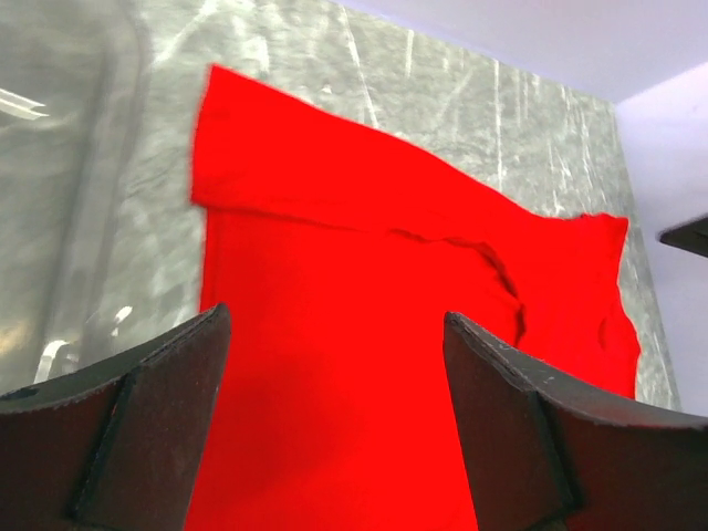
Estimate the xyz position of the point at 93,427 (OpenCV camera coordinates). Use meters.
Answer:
(-0.044, 0.027, 0.073)

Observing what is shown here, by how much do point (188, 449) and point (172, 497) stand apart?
1.3cm

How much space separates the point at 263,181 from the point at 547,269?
13.92 inches

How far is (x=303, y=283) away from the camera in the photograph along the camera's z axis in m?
0.334

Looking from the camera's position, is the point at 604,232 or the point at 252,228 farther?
the point at 604,232

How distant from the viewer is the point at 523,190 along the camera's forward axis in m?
0.534

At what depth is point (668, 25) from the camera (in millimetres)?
554

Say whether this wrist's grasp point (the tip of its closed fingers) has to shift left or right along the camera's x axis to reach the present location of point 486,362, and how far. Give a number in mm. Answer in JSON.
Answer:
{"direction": "right", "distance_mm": 37}

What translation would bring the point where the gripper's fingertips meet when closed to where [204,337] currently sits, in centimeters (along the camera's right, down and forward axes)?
(-3.7, 0.2, -2.4)

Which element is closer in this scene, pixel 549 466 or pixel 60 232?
pixel 549 466

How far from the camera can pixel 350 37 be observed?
1.352 ft

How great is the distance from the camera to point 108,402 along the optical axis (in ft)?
0.255

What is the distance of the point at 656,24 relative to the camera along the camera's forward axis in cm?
54.8

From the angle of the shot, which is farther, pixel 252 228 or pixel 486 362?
pixel 252 228

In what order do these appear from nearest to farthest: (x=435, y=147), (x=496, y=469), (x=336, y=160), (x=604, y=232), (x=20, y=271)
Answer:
(x=496, y=469) < (x=20, y=271) < (x=336, y=160) < (x=435, y=147) < (x=604, y=232)

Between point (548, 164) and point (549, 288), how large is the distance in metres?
0.184

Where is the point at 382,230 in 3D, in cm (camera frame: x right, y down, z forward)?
(2.6, -3.3, 38.5)

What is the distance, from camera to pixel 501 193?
50.7 cm

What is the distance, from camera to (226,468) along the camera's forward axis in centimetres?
27.9

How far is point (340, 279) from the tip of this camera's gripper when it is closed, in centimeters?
20.5

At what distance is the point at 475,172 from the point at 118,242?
1.209ft

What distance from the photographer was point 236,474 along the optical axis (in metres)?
0.282

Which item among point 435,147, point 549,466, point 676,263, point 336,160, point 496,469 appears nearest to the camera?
point 549,466

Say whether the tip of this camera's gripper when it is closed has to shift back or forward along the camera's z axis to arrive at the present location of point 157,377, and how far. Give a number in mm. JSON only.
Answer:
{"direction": "back", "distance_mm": 53}

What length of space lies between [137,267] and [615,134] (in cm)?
77.6

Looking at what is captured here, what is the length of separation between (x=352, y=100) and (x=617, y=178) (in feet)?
1.736

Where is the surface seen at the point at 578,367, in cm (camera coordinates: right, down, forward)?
(27.1, 12.0, 51.7)
